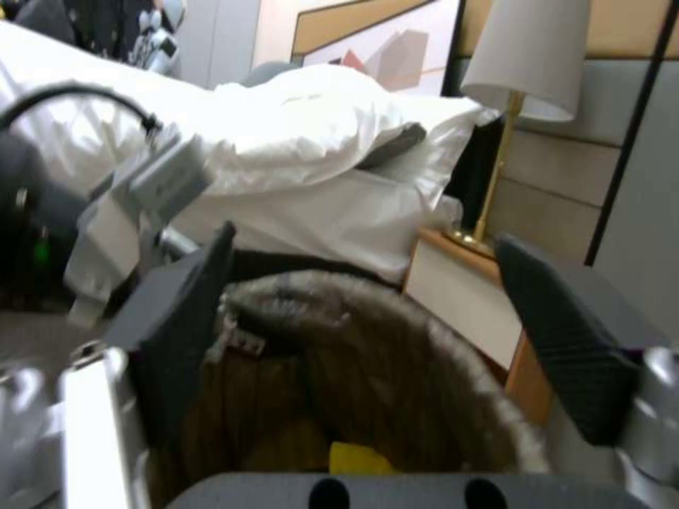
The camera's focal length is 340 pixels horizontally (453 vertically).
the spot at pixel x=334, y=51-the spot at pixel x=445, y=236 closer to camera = spot at pixel x=445, y=236
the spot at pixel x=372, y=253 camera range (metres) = 1.005
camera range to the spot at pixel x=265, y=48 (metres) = 3.120
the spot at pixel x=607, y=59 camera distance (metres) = 0.920
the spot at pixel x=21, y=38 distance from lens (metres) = 0.549
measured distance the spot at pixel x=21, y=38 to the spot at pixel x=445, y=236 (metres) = 0.984
